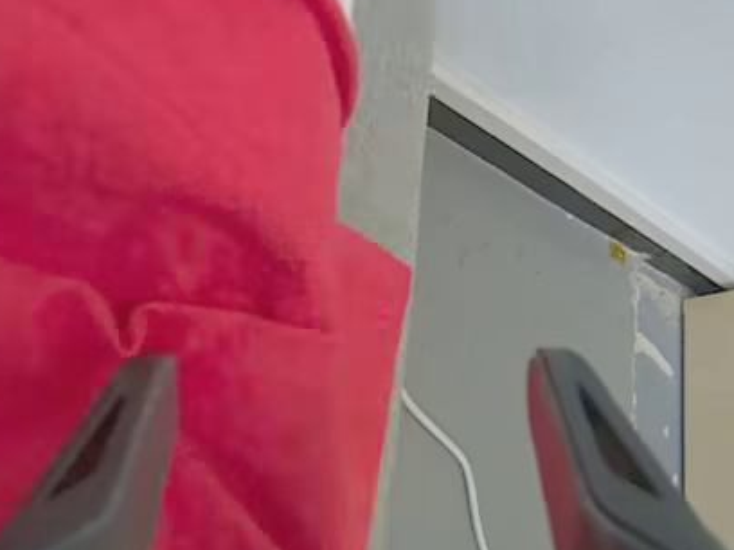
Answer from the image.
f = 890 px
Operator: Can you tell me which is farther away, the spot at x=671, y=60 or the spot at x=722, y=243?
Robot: Comparing the spot at x=722, y=243 and the spot at x=671, y=60, the more distant object is the spot at x=722, y=243.
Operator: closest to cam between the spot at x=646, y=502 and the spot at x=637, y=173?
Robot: In this photo, of the spot at x=646, y=502 and the spot at x=637, y=173, the one closer to the camera is the spot at x=646, y=502.
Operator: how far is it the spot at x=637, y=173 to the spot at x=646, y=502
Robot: The segment joining the spot at x=637, y=173 and the spot at x=646, y=502 has a length of 0.734 m.
